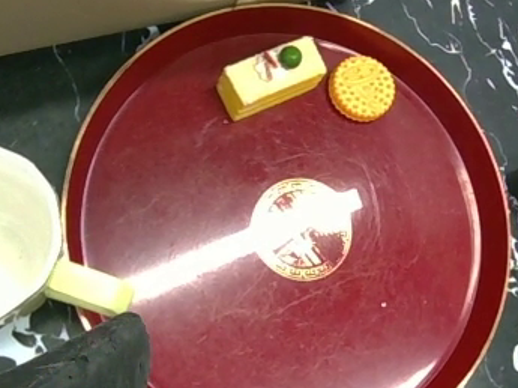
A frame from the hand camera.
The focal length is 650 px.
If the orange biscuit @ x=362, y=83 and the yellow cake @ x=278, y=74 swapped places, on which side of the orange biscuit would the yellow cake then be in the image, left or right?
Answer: right
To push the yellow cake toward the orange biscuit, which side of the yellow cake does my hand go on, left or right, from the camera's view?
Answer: left
